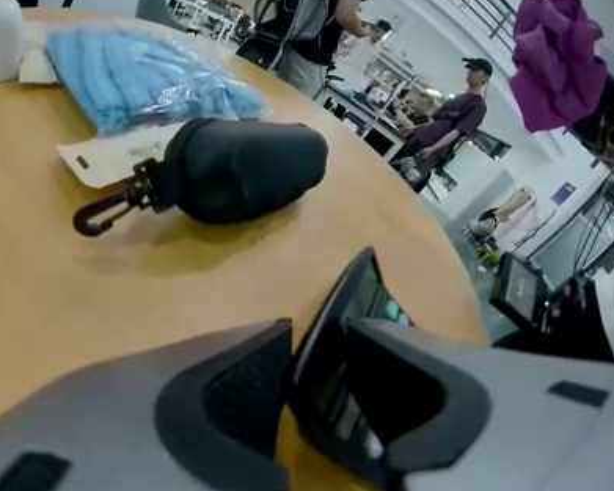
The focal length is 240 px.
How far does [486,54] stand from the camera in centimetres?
240.6

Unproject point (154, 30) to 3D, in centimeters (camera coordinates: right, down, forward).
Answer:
(-37.2, -48.4, 36.2)

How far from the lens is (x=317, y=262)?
19.3 centimetres

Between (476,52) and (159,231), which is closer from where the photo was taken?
(159,231)

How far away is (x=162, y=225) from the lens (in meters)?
0.13

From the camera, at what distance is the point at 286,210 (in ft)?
0.70

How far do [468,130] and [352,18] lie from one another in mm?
1288

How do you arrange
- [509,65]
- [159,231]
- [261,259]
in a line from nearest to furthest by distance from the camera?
[159,231] < [261,259] < [509,65]

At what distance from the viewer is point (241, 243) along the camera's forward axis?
162 mm

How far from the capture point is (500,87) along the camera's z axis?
2.73 meters

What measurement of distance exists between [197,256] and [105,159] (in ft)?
0.30

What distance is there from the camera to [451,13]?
6.895 feet

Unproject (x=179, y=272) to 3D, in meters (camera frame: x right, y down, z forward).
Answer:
(-0.070, 0.016, 0.124)

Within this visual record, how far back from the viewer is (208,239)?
0.488 ft

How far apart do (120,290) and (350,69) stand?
6.707 ft

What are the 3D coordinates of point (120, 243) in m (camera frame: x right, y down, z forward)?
(-0.101, 0.002, 0.112)

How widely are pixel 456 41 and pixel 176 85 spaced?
4.45 metres

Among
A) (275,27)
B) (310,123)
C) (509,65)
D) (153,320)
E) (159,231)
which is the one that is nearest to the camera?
(153,320)

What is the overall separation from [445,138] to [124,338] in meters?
1.96

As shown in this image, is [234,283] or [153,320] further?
[234,283]

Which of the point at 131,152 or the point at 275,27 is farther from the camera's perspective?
the point at 275,27

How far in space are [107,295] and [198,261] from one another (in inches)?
2.08

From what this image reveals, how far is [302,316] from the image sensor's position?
0.501 feet
